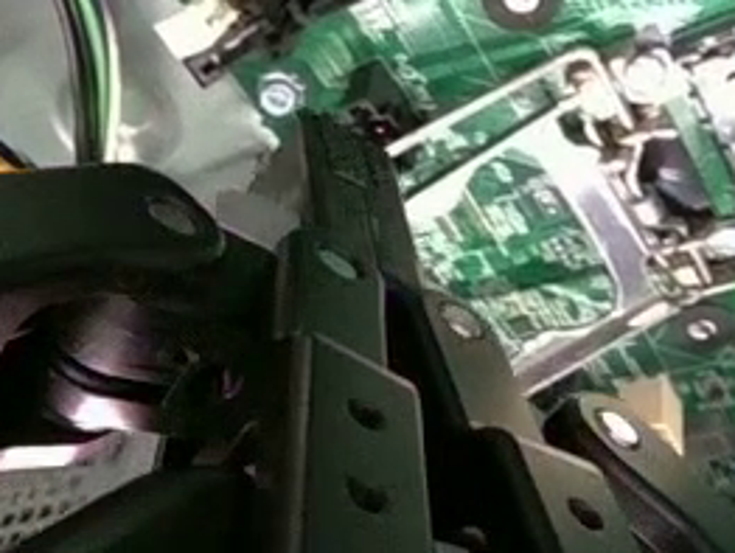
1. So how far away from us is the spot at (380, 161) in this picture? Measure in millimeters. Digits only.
162
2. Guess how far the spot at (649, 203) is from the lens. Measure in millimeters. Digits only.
184
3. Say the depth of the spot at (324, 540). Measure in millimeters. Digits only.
77
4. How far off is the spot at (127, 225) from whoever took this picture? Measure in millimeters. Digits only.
107
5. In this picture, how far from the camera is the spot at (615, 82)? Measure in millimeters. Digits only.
174
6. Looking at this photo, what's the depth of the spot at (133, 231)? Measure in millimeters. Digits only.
106
